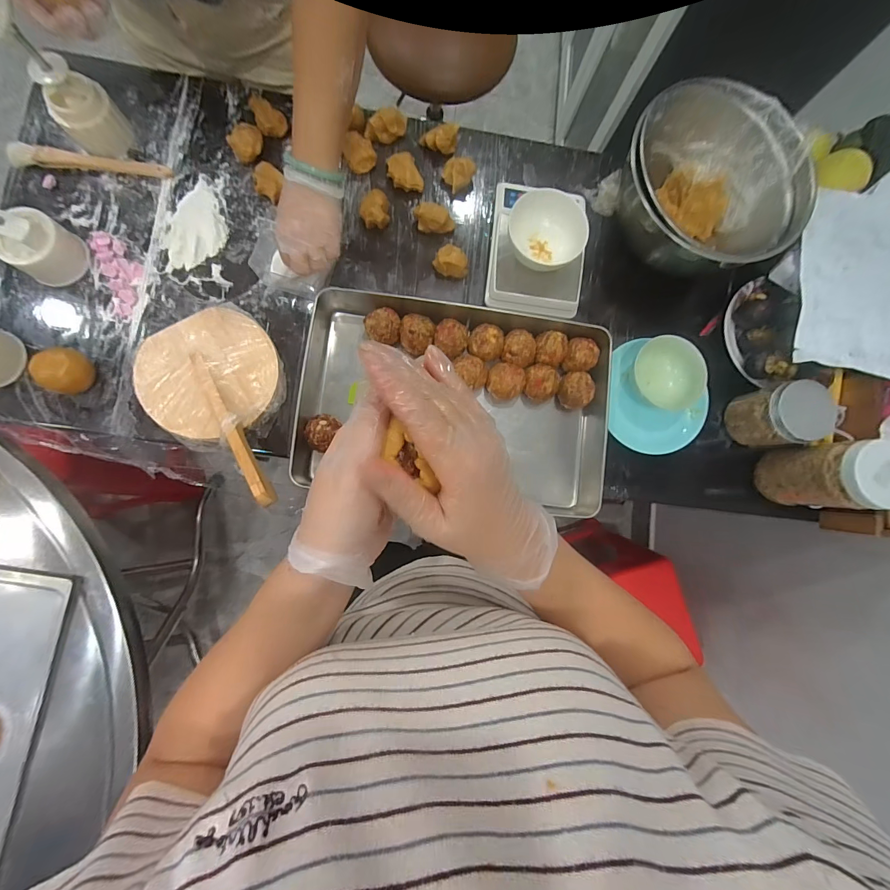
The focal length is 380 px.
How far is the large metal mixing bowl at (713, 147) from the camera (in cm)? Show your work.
Opposite edges: (619, 187), (817, 185)
Real size ≈ 29.8 cm
Size in the image = √((817 − 619)² + (187 − 185)²) = 198 px
Distance from the camera = focal length × real size / size in the image = 380 × 29.8 / 198 = 57.2 cm
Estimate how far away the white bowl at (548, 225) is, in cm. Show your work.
Opposite edges: (547, 188), (547, 271)
Real size ≈ 11.8 cm
Size in the image = 271 − 188 = 83 px
Distance from the camera = focal length × real size / size in the image = 380 × 11.8 / 83 = 54.0 cm
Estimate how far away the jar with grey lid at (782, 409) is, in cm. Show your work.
Opposite edges: (723, 421), (839, 407)
Real size ≈ 17.2 cm
Size in the image = √((839 − 723)² + (421 − 407)²) = 117 px
Distance from the camera = focal length × real size / size in the image = 380 × 17.2 / 117 = 55.9 cm
